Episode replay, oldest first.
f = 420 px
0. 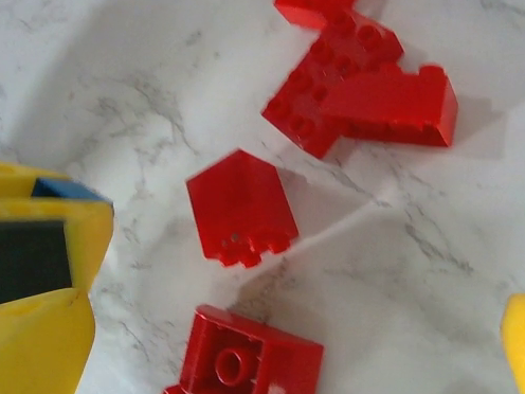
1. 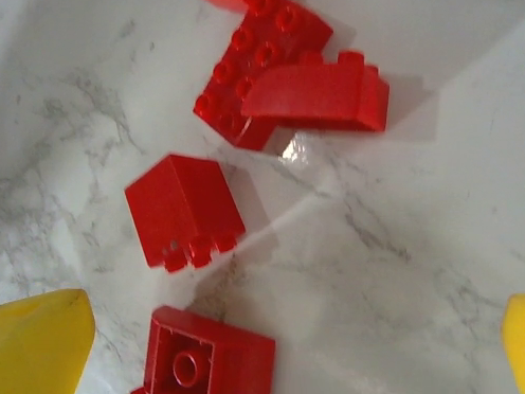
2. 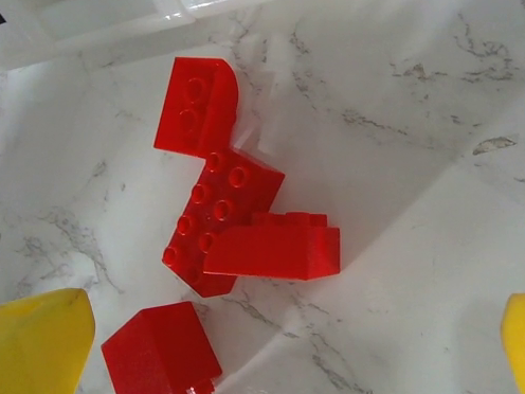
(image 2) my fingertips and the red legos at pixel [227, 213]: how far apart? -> 9.4 cm
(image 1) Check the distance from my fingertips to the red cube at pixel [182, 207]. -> 8.9 cm
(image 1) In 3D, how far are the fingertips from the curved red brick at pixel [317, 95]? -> 7.6 cm
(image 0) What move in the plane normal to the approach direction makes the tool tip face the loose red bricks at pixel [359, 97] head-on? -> right: 2.3 cm; up: 2.4 cm
